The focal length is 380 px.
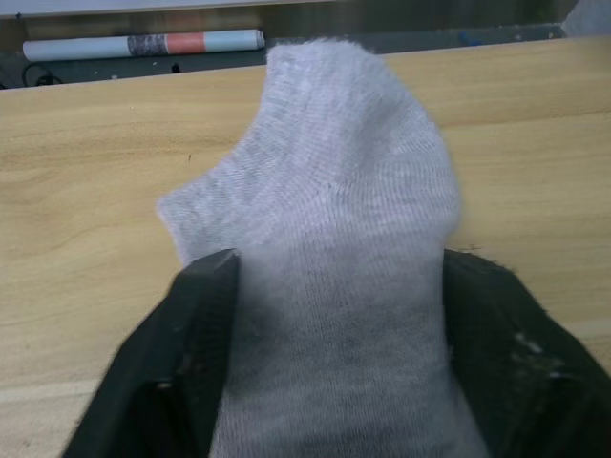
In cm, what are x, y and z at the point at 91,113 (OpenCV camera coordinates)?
(-7.4, -3.9, 12.9)

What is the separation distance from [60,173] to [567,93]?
0.560 ft

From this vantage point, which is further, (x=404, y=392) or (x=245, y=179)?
(x=245, y=179)

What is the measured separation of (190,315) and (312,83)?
76 mm

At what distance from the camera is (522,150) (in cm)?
11.3

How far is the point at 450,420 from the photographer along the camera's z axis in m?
0.080

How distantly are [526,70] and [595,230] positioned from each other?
61 millimetres

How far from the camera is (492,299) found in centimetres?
7.1

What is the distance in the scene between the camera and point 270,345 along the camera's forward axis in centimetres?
8.7

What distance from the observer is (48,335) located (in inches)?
3.97

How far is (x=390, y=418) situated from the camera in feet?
0.259

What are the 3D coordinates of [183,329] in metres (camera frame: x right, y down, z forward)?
(-0.021, 0.018, 0.065)

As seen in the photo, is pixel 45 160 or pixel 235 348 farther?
pixel 45 160

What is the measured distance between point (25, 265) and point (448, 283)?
11.8cm

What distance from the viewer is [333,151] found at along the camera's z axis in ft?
0.328

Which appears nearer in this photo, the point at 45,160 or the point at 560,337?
the point at 560,337

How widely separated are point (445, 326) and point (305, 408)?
37mm

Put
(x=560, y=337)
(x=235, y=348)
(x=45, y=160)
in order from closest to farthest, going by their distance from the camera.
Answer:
(x=560, y=337) < (x=235, y=348) < (x=45, y=160)

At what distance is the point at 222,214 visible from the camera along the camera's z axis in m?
0.108

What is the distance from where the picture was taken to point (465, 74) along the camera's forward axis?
122 millimetres

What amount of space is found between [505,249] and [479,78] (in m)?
0.060

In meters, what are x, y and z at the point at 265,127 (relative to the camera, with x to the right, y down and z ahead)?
(-0.012, -0.030, 0.114)

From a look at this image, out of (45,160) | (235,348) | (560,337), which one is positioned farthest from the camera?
(45,160)
